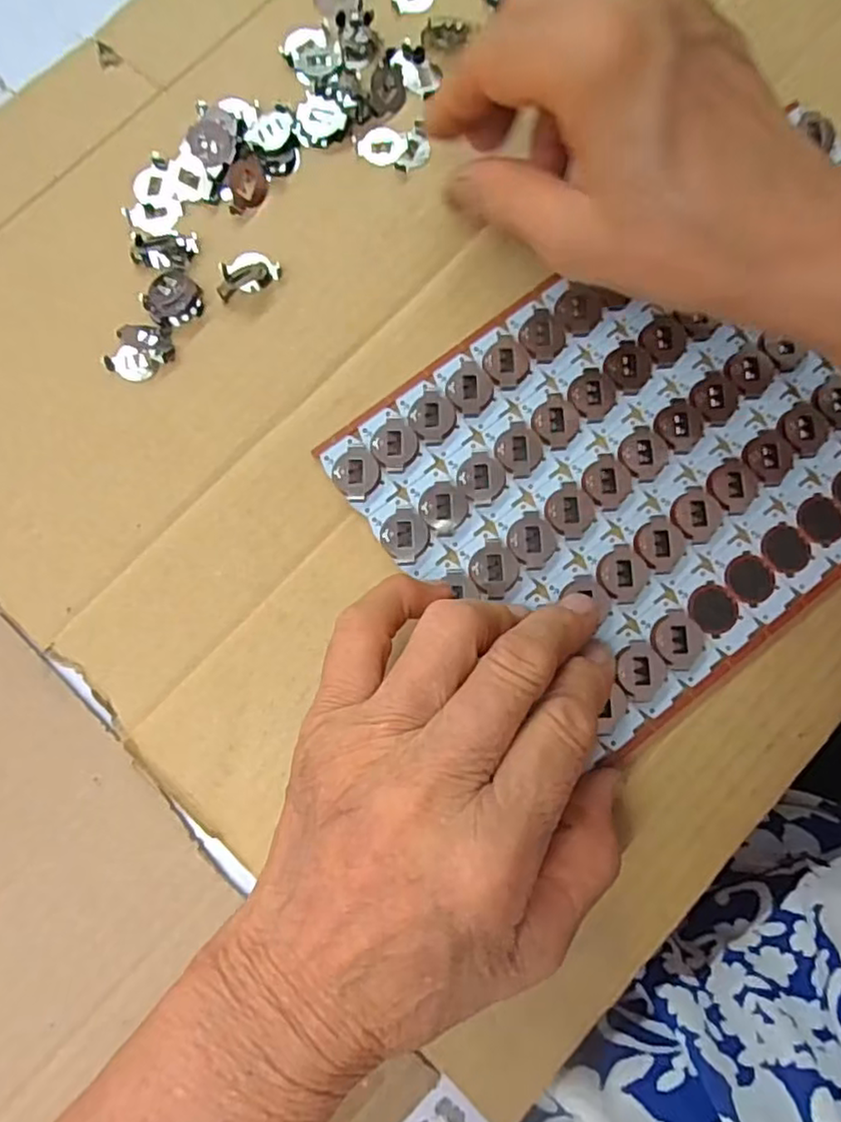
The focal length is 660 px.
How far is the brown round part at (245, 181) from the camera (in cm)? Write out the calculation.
Edge pixels: (246, 155), (246, 213)
True size ≈ 2.4 cm
Apparent size = 213 - 155 = 58 px
Distance = focal length × true size / apparent size = 660 × 2.4 / 58 = 27.3 cm
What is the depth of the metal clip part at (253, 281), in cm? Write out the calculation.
Edge pixels: (217, 290), (281, 268)
True size ≈ 2.7 cm
Apparent size = √((281 - 217)² + (290 - 268)²) = 68 px
Distance = focal length × true size / apparent size = 660 × 2.7 / 68 = 26.2 cm
